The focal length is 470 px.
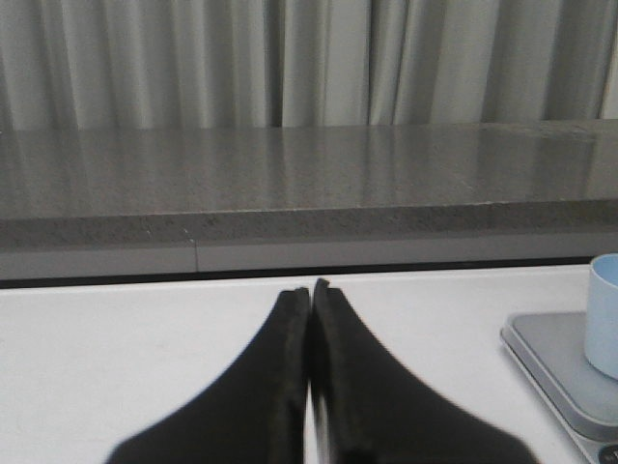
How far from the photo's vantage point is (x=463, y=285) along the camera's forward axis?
58.9 centimetres

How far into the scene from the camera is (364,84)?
111.9 centimetres

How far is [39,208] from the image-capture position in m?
0.61

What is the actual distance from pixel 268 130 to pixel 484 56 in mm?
537

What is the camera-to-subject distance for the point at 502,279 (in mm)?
599

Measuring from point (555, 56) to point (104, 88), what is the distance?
106.6 centimetres

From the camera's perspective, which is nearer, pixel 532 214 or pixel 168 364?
pixel 168 364

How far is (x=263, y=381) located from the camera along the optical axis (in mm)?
76

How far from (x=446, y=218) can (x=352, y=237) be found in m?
0.12

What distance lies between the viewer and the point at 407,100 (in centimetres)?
114.5

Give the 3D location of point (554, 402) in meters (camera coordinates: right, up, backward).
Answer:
(0.193, -0.151, -0.377)

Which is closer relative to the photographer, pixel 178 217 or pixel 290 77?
pixel 178 217

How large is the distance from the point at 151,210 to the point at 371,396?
56.6 cm

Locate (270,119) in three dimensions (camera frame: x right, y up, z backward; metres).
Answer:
(-0.094, 0.220, -1.141)

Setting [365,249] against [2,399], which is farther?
[365,249]

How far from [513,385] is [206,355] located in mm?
288

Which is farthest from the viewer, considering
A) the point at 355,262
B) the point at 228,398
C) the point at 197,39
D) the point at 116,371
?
the point at 197,39

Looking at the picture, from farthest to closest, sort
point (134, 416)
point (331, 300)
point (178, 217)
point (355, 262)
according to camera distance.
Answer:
point (355, 262) → point (178, 217) → point (134, 416) → point (331, 300)

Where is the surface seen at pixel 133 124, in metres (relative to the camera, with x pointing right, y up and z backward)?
(-0.419, 0.205, -1.132)

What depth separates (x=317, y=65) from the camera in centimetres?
113.0

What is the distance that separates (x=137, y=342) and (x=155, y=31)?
800 mm

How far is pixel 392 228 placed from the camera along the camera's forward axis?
2.009ft

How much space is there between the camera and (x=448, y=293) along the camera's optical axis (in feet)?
1.88
